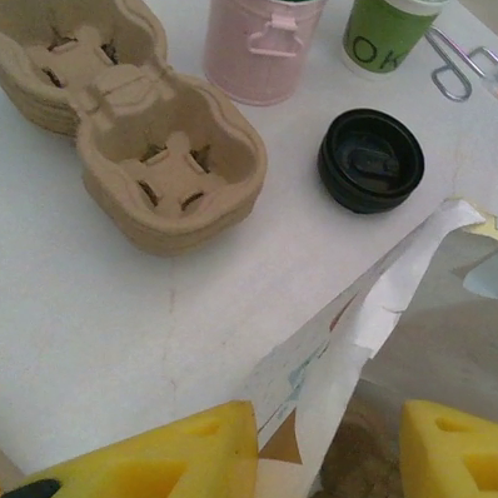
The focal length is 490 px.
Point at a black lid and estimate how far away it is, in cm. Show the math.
Pixel: (370, 162)
Edges: (331, 123), (405, 198)
Size in the image = sqrt((405 - 331)**2 + (198 - 123)**2) = 105 px
True size ~ 8.8 cm
Depth = focal length * true size / size in the image = 490 * 8.8 / 105 = 41.1 cm
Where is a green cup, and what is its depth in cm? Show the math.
Pixel: (389, 19)
Edges: (350, 14), (416, 43)
Size in the image = sqrt((416 - 350)**2 + (43 - 14)**2) = 72 px
True size ~ 6.7 cm
Depth = focal length * true size / size in the image = 490 * 6.7 / 72 = 45.6 cm
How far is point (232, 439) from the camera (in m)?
0.075
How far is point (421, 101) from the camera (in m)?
0.518
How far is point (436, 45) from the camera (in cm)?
56.2
